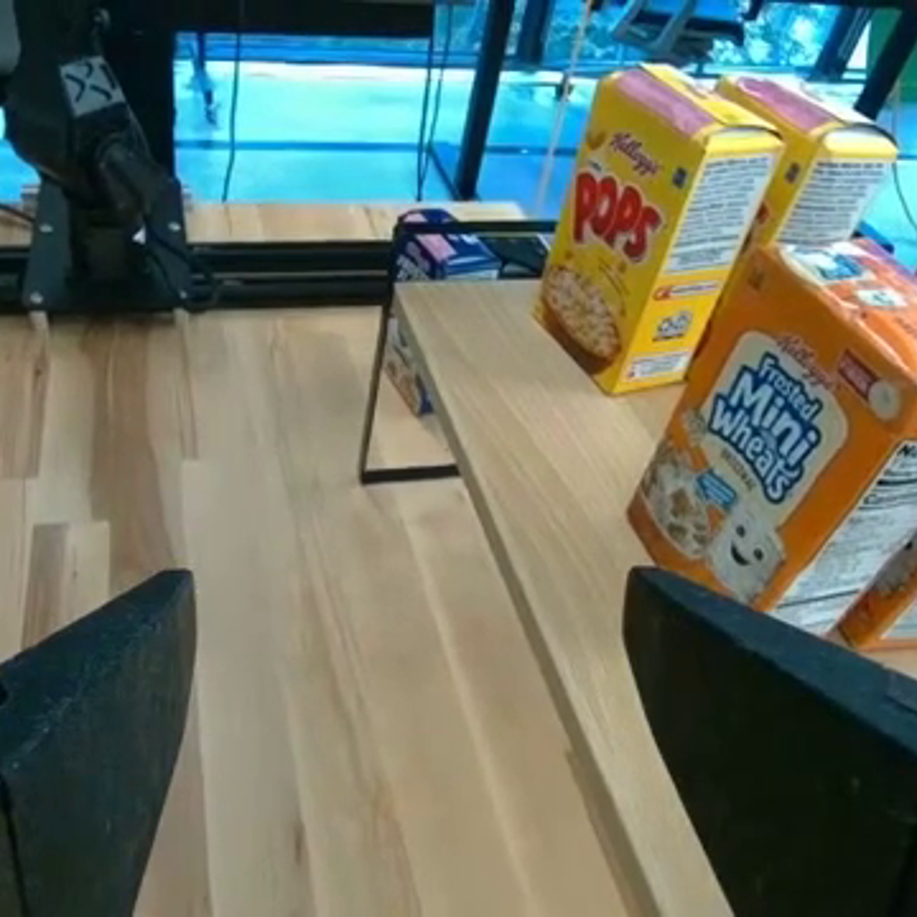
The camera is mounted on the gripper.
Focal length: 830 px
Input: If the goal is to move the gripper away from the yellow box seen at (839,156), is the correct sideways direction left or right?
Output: Left.
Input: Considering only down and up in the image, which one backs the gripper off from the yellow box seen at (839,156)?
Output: Down.
